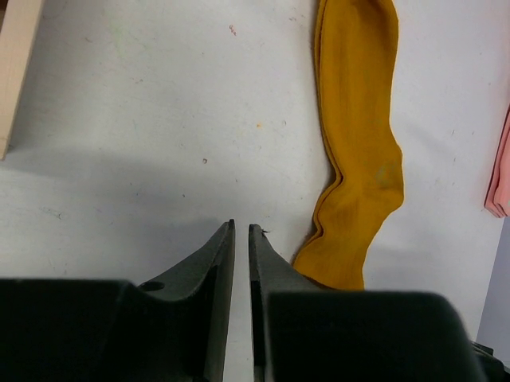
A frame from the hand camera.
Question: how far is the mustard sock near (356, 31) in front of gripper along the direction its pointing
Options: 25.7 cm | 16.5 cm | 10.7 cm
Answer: 16.5 cm

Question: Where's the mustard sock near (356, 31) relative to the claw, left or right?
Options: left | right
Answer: right

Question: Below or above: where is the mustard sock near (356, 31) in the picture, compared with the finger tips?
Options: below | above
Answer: above

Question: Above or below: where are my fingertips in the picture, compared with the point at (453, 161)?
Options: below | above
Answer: below

